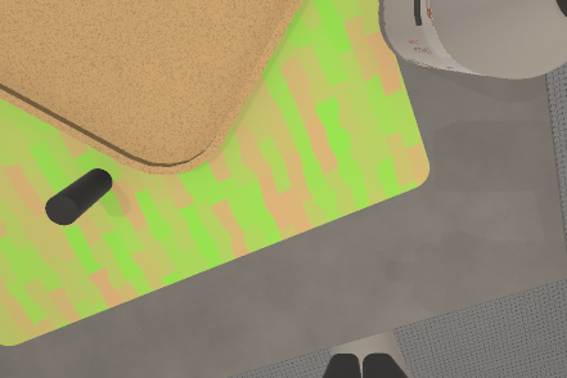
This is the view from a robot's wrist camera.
how far is the tray at <109, 13> away from the gripper tips
(1) 0.154 m
(2) 0.302 m
(3) 0.592 m
(4) 0.079 m
(2) 0.302 m
Along the approach direction, how far must the gripper still advance to reach the cylinder at <79, 197>?
(1) 0.142 m
(2) 0.100 m
(3) 0.285 m
(4) 0.201 m
(4) 0.201 m
How far in the gripper's pointing direction does the point at <490, 116> lie beyond the fingertips?
(1) 0.071 m
(2) 0.140 m
(3) 0.275 m
(3) 0.275 m
To point directly at the point at <490, 116>, which way does the arm need to shift in the wrist camera view, upward or downward?
(1) down
(2) up
(2) up
